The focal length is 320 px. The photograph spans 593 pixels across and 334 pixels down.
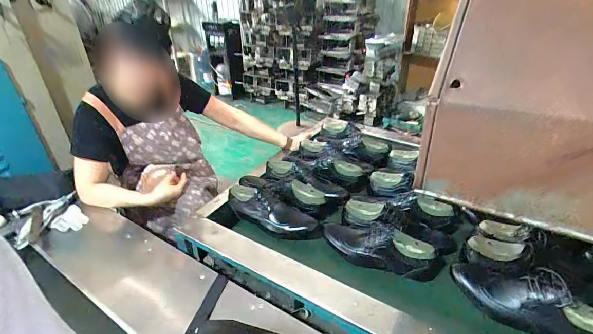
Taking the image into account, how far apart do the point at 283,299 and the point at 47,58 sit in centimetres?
118.3

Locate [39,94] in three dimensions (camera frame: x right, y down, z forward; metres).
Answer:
(-0.944, -0.265, 1.164)

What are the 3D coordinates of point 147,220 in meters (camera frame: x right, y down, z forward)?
(-0.539, 0.194, 1.145)

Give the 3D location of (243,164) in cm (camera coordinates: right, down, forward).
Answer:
(-46.2, -2.0, 278.5)

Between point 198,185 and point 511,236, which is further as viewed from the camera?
point 198,185

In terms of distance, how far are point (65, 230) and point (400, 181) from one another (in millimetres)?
1026

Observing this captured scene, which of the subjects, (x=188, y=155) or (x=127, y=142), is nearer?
(x=127, y=142)

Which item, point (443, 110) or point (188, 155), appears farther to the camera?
point (188, 155)

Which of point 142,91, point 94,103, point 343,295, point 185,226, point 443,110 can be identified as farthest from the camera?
point 142,91

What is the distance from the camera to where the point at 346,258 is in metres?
0.83

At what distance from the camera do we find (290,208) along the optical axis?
928 millimetres

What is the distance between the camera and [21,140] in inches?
44.90

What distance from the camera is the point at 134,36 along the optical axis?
108.5 cm

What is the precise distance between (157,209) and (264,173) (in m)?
0.39

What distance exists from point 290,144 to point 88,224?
0.76 metres

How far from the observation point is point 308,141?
1.23 m

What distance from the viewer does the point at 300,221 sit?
92.1cm

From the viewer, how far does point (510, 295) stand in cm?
68.4

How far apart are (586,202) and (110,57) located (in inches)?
53.35

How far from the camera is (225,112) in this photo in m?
1.22

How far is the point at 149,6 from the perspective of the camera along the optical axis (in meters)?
0.98

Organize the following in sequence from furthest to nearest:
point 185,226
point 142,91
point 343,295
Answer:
point 142,91 → point 185,226 → point 343,295

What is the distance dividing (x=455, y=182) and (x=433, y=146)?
55mm
